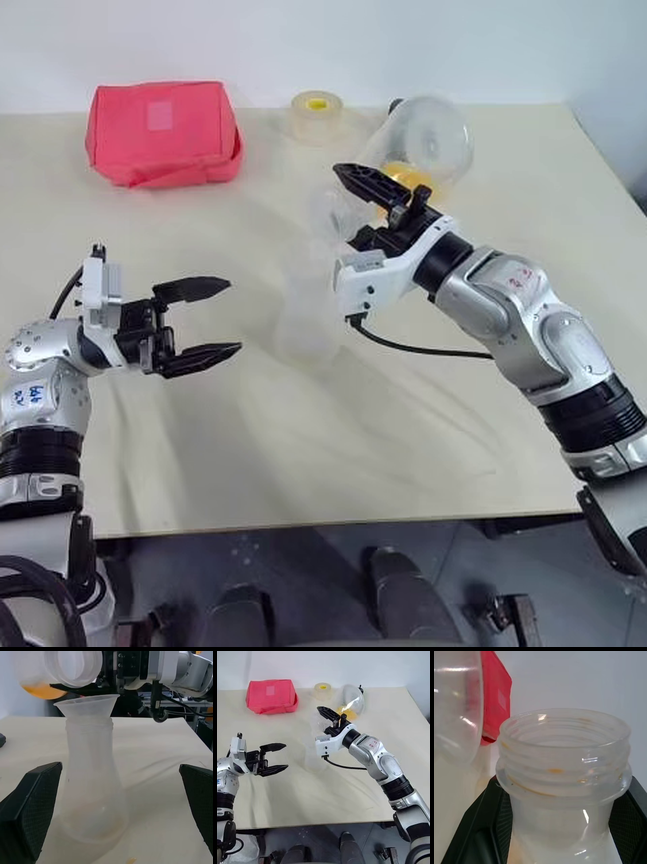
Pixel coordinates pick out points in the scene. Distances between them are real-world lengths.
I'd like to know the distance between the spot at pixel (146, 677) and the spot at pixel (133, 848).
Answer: 0.201 metres.
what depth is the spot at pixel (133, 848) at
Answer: 0.187 metres.
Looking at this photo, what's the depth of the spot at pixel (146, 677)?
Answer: 0.214 metres.
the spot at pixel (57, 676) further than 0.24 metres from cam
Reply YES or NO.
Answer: NO.
